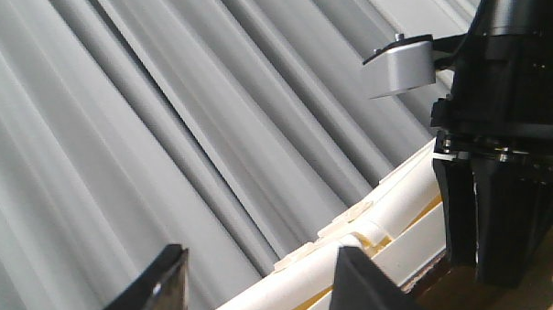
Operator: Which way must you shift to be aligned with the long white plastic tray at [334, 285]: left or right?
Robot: I'd say right.
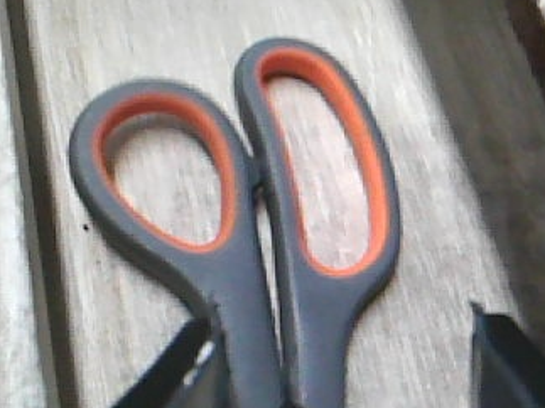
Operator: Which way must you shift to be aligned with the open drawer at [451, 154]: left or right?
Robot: I'd say right.
